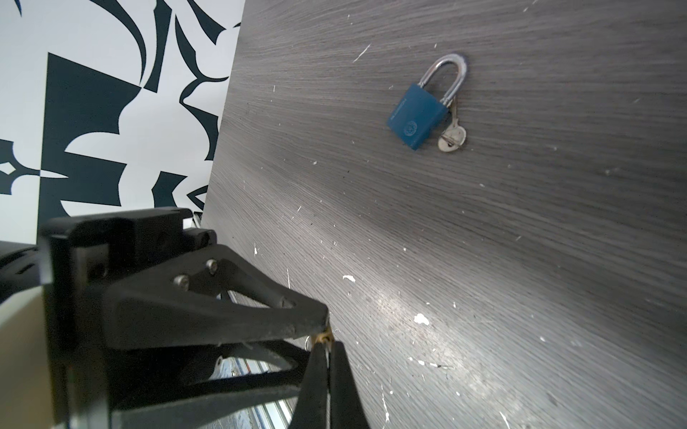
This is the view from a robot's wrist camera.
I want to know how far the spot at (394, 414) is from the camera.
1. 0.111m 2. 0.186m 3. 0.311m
2
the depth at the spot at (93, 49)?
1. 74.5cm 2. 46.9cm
2
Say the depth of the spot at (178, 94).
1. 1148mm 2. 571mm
2
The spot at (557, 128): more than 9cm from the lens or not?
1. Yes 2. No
1
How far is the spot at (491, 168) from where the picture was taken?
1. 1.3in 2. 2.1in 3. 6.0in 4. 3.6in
3
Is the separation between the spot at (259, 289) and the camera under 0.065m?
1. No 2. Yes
1
